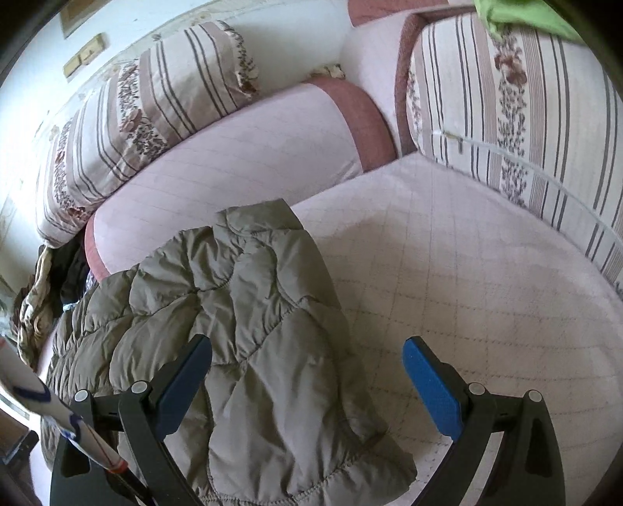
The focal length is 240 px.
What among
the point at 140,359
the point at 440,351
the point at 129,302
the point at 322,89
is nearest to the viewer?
the point at 140,359

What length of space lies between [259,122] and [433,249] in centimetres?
39.9

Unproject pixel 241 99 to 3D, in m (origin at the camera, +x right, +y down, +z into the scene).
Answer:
(-0.143, -0.369, 0.412)

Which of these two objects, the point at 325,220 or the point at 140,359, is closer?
the point at 140,359

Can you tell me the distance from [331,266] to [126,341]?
0.255 m

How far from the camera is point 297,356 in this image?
0.434 feet

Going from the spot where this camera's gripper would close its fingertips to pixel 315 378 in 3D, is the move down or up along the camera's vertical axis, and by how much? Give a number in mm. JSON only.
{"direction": "down", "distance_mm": 22}

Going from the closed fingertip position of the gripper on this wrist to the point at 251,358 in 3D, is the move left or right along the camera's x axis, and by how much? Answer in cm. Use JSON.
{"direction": "left", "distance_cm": 3.8}

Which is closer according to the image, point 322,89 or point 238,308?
point 238,308

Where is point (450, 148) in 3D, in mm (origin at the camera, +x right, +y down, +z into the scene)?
(272, -230, 354)

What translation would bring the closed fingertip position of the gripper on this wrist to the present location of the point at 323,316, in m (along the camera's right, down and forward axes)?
(0.009, -0.006, 0.022)

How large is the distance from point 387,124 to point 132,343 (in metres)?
0.600

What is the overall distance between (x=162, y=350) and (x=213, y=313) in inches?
2.20

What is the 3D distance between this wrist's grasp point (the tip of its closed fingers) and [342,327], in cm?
3.2

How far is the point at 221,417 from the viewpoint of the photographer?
12.2 centimetres

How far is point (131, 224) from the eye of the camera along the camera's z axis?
41.6 centimetres

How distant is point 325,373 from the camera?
120mm

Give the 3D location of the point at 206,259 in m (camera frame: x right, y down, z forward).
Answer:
(-0.107, -0.010, 0.237)

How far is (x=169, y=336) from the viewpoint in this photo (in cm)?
17.3

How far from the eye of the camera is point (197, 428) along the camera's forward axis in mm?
120

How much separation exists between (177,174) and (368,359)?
18.63 inches

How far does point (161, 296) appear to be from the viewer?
0.733ft

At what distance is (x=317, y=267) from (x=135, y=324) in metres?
0.199

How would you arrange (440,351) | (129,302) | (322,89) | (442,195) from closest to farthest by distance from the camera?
(440,351) → (129,302) → (442,195) → (322,89)

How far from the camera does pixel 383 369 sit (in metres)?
0.196

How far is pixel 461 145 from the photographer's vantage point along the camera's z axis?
325mm

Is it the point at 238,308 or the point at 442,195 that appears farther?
the point at 442,195
